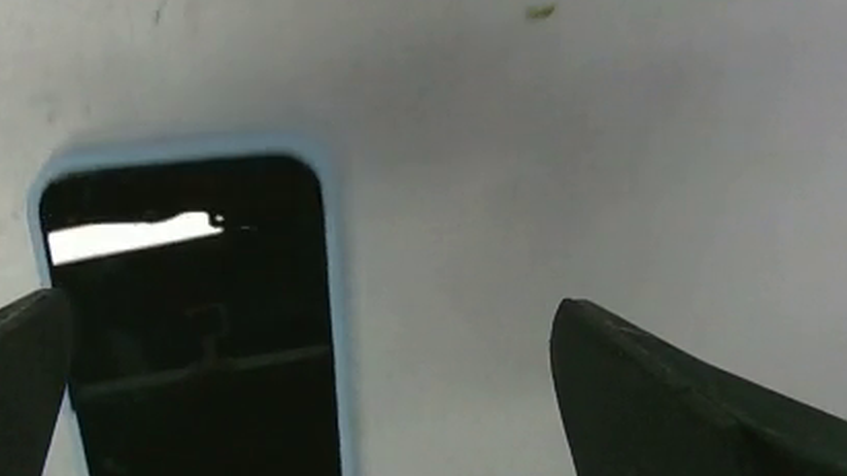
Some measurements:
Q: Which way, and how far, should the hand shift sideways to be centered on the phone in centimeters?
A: left: 3.2 centimetres
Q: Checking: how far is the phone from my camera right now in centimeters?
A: approx. 22.1 centimetres
